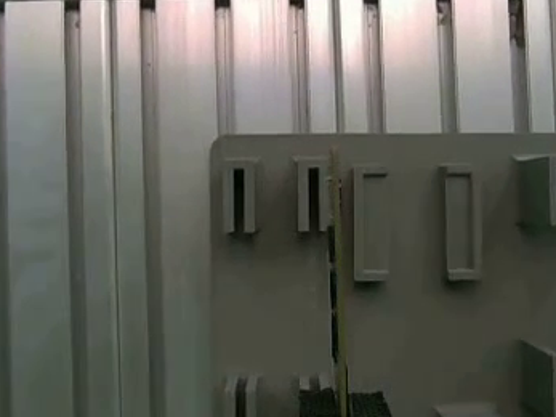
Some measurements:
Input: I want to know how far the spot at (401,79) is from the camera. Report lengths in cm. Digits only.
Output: 33.5
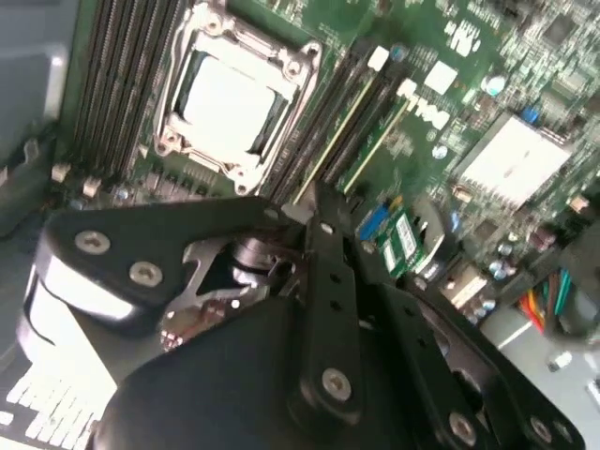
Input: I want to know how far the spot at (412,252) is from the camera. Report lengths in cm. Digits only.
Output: 18.6
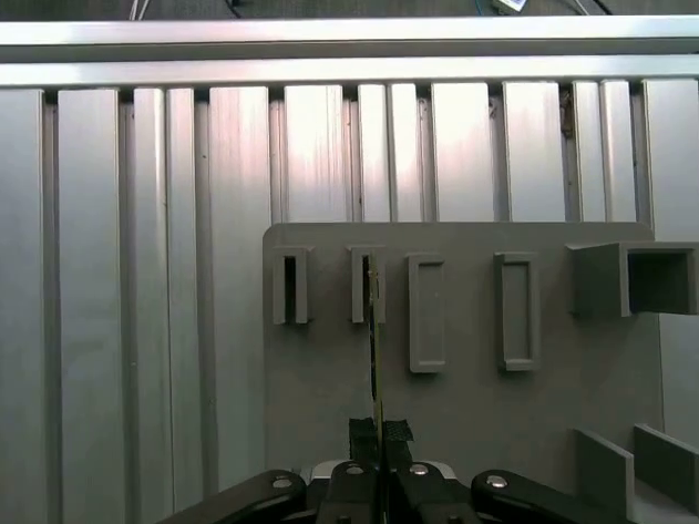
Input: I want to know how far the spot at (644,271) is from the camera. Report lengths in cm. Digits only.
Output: 21.7
